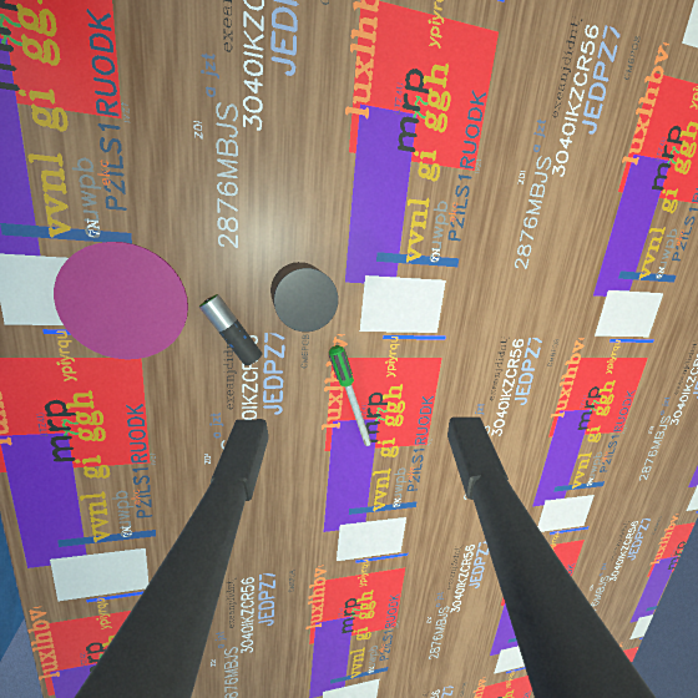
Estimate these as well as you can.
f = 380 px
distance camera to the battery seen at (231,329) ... 0.348 m
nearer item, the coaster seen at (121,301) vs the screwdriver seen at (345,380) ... the coaster
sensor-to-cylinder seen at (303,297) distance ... 0.328 m
